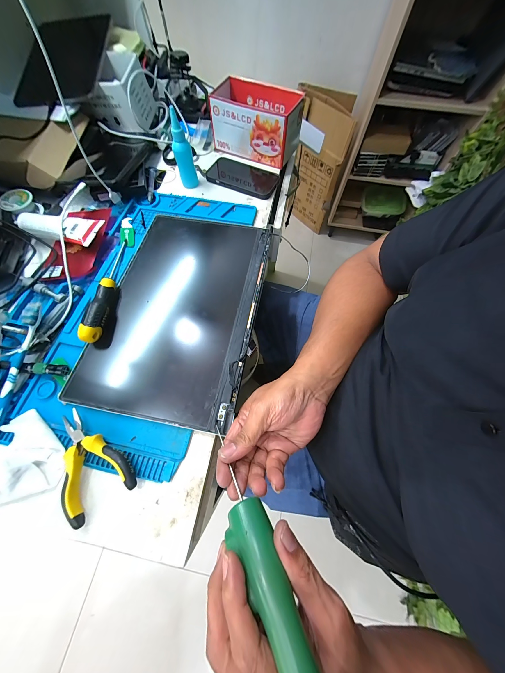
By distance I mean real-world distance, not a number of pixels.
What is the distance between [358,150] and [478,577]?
4.350 ft

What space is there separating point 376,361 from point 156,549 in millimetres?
323

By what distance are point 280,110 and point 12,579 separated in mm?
1736

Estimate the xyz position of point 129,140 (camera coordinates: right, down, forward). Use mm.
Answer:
(-280, -445, 521)

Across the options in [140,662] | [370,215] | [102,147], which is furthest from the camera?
[370,215]

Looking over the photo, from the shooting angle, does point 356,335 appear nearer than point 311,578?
No

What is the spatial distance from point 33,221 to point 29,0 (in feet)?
2.65

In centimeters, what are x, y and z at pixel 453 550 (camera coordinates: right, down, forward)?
(15.3, 16.3, 17.4)

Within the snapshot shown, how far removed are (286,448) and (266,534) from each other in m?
0.09

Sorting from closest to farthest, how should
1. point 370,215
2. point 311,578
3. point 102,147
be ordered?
point 311,578
point 102,147
point 370,215

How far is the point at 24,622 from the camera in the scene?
0.81 m

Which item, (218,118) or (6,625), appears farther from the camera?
(6,625)

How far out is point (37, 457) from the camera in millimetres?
272

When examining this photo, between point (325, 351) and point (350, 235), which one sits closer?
point (325, 351)

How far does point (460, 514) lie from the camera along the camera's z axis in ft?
0.56

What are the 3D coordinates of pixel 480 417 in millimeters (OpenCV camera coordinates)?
(167, 59, 168)

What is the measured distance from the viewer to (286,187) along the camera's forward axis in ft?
1.69

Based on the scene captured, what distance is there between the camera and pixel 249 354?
12.45 inches

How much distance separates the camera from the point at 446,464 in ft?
0.62

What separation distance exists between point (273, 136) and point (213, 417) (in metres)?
0.54

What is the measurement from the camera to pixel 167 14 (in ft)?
4.41

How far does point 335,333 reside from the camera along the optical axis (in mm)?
297

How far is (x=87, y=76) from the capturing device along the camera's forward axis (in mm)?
647
